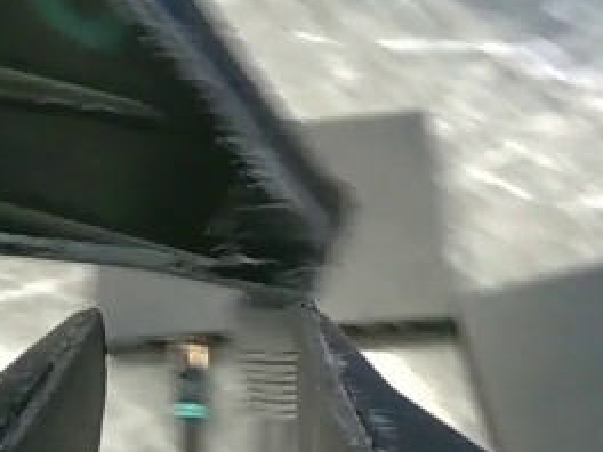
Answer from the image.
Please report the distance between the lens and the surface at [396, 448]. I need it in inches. 3.5 in.
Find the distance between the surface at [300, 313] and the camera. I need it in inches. 5.6 in.
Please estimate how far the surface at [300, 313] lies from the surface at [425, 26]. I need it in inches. 13.8 in.
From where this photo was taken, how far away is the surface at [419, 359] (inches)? 15.7 in.
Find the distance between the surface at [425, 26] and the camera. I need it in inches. 18.4 in.
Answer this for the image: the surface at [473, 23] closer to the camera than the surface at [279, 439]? Nope.
